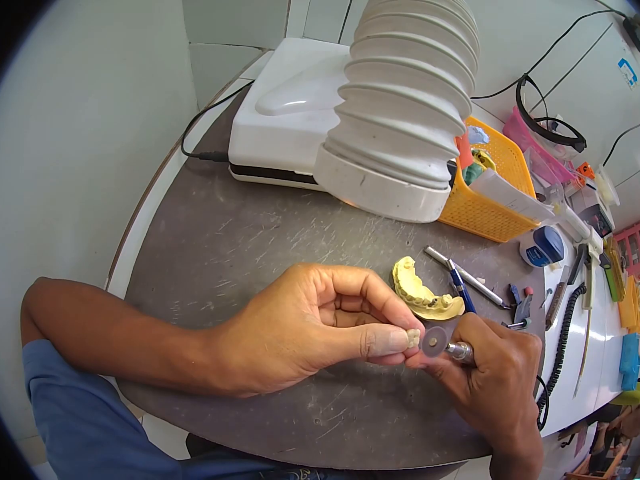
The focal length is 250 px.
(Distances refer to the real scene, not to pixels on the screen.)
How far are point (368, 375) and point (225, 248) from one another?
0.525 feet

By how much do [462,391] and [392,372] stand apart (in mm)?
67

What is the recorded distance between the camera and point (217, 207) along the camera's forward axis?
0.210 meters

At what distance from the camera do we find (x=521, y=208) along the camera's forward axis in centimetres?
17.7

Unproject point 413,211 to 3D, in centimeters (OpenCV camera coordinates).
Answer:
(9.4, -3.0, 23.6)

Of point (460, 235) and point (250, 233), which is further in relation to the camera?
point (460, 235)

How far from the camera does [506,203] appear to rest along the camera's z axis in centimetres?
17.8

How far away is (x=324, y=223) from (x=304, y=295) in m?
0.092

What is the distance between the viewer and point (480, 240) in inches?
9.52

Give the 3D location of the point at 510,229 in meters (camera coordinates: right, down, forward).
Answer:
(0.209, -0.014, 0.213)

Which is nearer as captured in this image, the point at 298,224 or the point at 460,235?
the point at 298,224

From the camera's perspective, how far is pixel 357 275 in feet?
0.495

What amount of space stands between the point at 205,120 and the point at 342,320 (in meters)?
0.262

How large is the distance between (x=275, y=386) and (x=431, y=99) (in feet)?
0.476

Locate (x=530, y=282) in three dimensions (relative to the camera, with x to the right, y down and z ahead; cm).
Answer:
(28.0, 5.5, 23.6)

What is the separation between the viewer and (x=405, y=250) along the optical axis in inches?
8.76

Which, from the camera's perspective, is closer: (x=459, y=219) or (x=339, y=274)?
(x=339, y=274)

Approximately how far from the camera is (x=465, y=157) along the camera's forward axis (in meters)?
0.184

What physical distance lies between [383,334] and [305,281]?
0.056 metres

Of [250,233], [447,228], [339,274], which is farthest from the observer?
[447,228]

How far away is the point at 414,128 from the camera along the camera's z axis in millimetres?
73

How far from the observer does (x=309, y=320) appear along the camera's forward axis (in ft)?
0.429

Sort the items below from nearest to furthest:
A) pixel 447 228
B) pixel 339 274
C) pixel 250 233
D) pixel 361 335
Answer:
pixel 361 335, pixel 339 274, pixel 250 233, pixel 447 228
